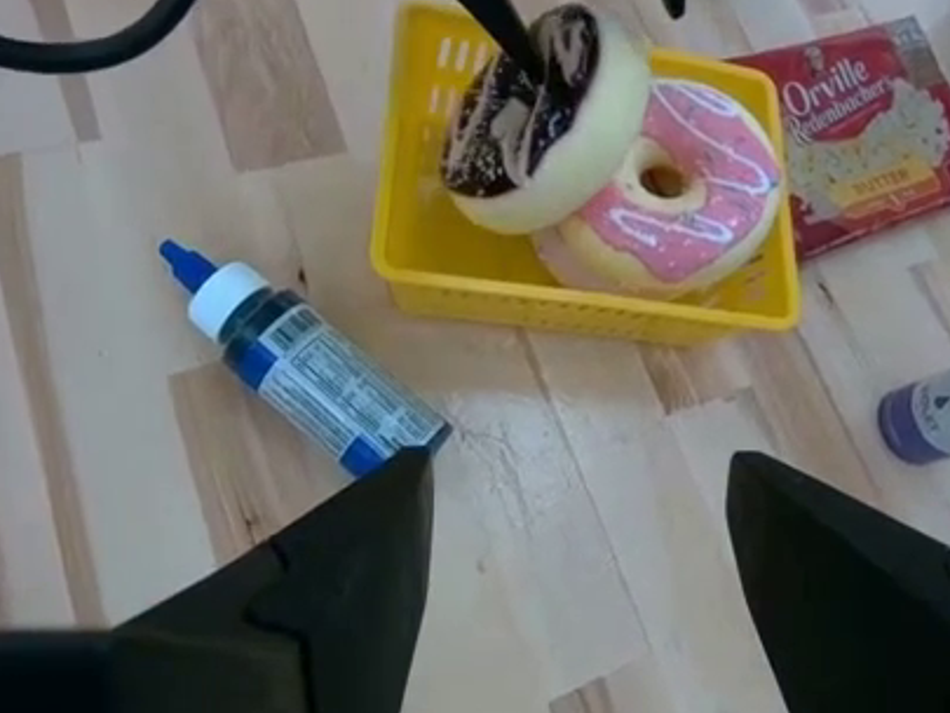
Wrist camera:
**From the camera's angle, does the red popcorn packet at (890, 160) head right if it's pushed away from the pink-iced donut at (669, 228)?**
yes

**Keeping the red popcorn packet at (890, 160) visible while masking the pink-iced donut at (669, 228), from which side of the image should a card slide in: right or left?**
left

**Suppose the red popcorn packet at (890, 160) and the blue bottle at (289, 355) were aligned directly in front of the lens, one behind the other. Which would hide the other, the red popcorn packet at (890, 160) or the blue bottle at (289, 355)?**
the blue bottle

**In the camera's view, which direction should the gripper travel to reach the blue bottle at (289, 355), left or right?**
left

